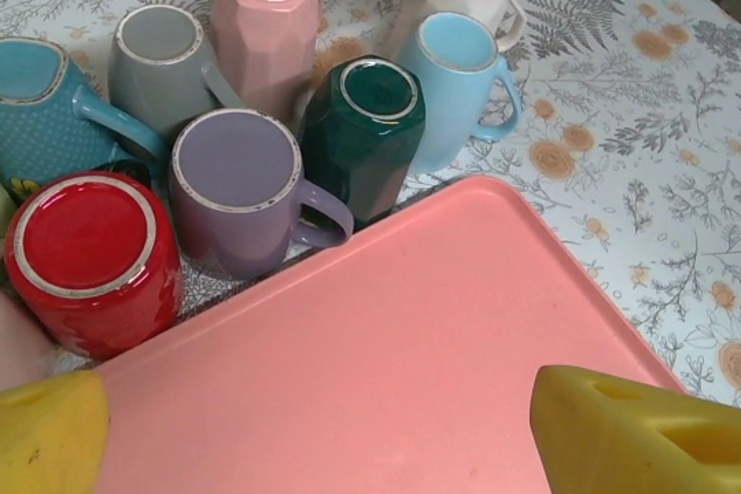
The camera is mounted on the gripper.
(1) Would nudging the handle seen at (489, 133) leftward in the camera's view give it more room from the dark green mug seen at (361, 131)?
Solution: no
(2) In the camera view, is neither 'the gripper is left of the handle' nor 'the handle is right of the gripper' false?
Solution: yes
